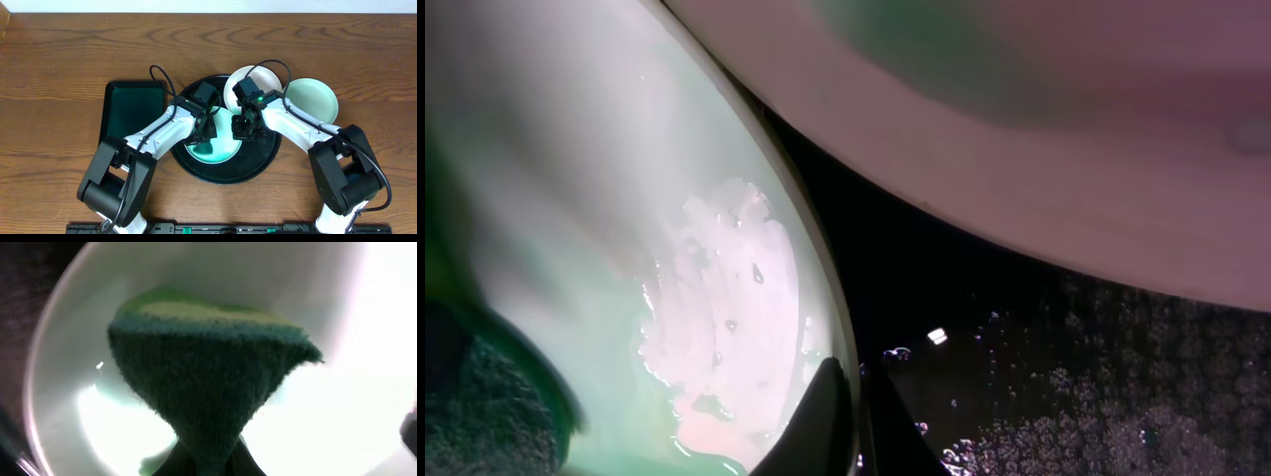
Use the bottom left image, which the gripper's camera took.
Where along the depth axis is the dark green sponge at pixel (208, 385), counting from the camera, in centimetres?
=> Looks like 7.0 centimetres.
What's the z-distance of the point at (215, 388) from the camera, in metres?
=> 0.069 metres, roughly.
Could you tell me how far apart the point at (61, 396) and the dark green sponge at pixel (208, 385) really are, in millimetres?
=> 64 millimetres or so.
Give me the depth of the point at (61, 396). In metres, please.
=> Around 0.087 metres.
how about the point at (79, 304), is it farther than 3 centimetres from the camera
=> yes
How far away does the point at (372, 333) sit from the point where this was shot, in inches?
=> Roughly 3.7 inches.
